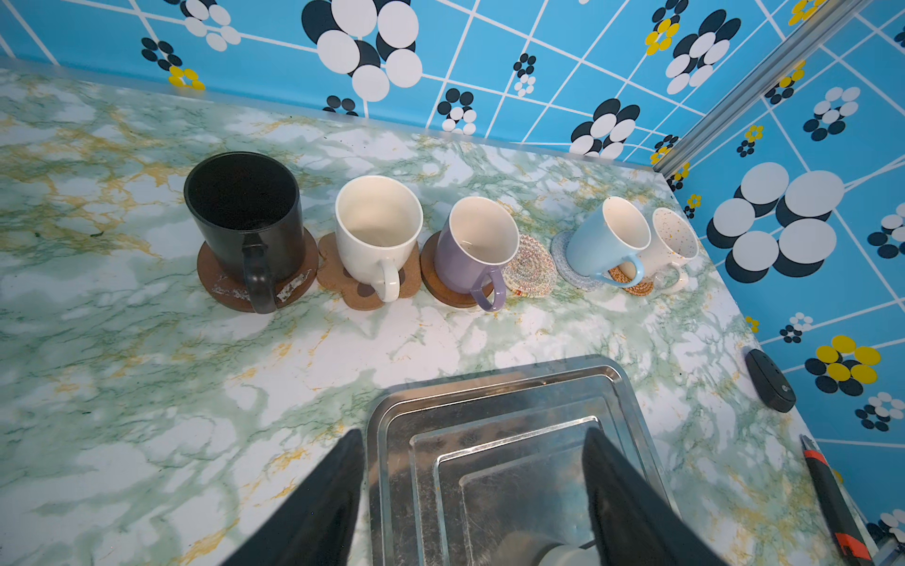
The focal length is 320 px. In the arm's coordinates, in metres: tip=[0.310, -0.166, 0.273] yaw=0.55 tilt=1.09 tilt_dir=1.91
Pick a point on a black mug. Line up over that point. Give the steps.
Black mug: at (240, 193)
Spot straight below the gripper: (364, 475)
Offset right in the picture ≈ -0.164 m
Offset up in the picture ≈ 0.216 m
Picture right, in the arm's axes = (cos(yaw), sin(yaw)) = (cos(0.55), sin(0.55)) = (0.853, 0.523)
Picture up, in the arm's axes = (-sin(yaw), cos(yaw)) = (-0.523, 0.853)
Move = offset right × picture right + offset up × picture up = -0.164 × (0.853, 0.523) + 0.216 × (-0.523, 0.853) = (-0.253, 0.098) m
Goal = tip + move = (0.310, -0.166) + (-0.253, 0.098) = (0.057, -0.068) m
Distance to move = √((-0.253)² + 0.098²) = 0.271 m
Already lined up (within 0.02 m)? 0.271 ≥ 0.02, so no
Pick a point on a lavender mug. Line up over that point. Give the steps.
Lavender mug: at (479, 237)
Spot straight below the gripper: (364, 475)
Offset right in the picture ≈ 0.098 m
Offset up in the picture ≈ 0.253 m
Picture right, in the arm's axes = (cos(yaw), sin(yaw)) = (cos(0.55), sin(0.55)) = (0.853, 0.523)
Picture up, in the arm's axes = (-sin(yaw), cos(yaw)) = (-0.523, 0.853)
Move = offset right × picture right + offset up × picture up = 0.098 × (0.853, 0.523) + 0.253 × (-0.523, 0.853) = (-0.049, 0.267) m
Goal = tip + move = (0.310, -0.166) + (-0.049, 0.267) = (0.261, 0.101) m
Distance to move = √((-0.049)² + 0.267²) = 0.271 m
Already lined up (within 0.02 m)? 0.271 ≥ 0.02, so no
